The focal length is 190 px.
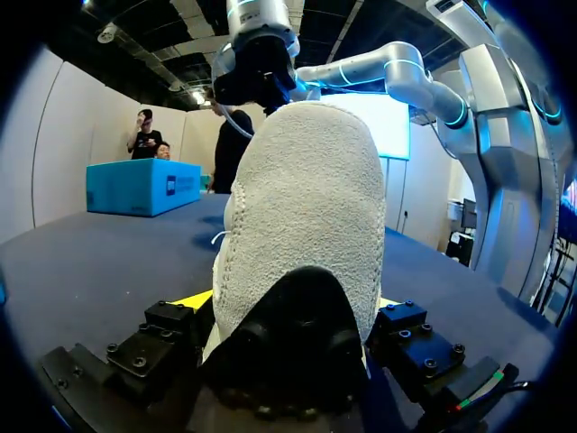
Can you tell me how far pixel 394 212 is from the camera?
2.22 metres

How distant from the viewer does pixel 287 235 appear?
0.08m

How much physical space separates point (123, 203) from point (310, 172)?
1.681ft

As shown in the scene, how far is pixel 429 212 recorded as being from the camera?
213.4 centimetres

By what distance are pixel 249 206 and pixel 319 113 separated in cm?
5.9

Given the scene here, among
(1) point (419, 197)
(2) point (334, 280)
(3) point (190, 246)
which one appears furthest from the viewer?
(1) point (419, 197)

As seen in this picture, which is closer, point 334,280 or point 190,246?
point 334,280

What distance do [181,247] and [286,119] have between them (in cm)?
23.2

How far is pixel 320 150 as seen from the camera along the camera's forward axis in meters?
0.08

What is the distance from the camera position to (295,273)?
0.234ft

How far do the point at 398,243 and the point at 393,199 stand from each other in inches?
85.88

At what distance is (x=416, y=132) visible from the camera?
1.97 metres

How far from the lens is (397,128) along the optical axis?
133.1 cm

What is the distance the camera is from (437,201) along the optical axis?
6.838ft

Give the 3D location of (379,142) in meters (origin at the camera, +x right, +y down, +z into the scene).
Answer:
(0.822, -0.704, 1.455)

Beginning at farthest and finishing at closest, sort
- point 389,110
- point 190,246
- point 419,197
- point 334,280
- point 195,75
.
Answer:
point 195,75, point 419,197, point 389,110, point 190,246, point 334,280

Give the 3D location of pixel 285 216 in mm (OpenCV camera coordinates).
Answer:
(-1, -2, 80)

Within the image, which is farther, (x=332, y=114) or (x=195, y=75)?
(x=195, y=75)

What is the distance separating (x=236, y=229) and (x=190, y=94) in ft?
19.24

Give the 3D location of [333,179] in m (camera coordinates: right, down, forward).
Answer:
(0.021, -0.019, 0.082)

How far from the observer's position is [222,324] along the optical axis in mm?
78

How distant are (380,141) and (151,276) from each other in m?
1.79
